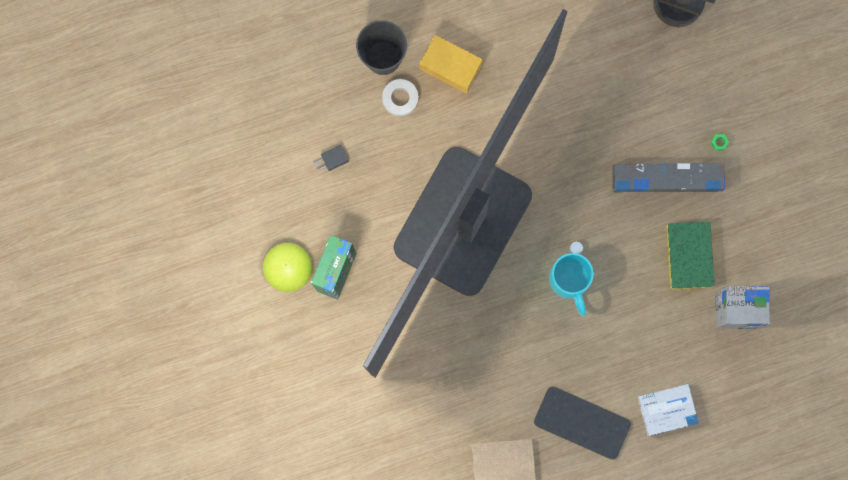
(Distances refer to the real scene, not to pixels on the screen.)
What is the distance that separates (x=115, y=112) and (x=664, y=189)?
3.124 ft

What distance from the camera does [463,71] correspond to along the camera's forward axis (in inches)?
135.41

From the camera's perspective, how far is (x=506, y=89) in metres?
3.486

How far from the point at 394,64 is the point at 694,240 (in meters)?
0.597

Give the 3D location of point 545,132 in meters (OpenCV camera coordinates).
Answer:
(0.209, -0.185, 3.478)

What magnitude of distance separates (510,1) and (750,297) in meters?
0.665

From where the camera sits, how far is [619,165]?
135.25 inches

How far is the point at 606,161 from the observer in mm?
3471

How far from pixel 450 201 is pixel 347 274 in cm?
21.6

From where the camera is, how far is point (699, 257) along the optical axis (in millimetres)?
3426

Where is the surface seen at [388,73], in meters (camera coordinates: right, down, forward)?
(-0.061, -0.286, 3.467)

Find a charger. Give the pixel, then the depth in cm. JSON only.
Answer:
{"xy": [333, 158], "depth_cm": 345.8}

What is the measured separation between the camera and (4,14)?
11.508ft

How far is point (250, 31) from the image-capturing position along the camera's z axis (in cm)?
350.1

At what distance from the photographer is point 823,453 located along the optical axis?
3.416m
